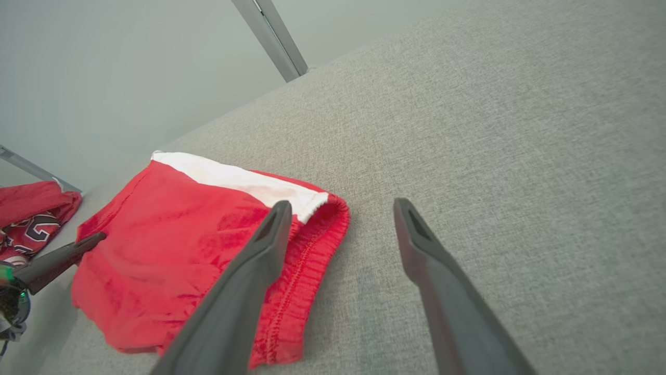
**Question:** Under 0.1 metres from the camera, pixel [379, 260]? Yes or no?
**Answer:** No.

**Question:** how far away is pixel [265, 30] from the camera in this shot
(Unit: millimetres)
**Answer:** 552 millimetres.

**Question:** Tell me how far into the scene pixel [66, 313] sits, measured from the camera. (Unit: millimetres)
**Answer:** 243 millimetres.

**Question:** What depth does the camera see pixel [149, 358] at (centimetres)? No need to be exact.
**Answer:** 17 centimetres.

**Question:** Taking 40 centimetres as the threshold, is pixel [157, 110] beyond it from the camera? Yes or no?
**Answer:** Yes.

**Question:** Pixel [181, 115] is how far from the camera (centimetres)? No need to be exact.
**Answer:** 70 centimetres.

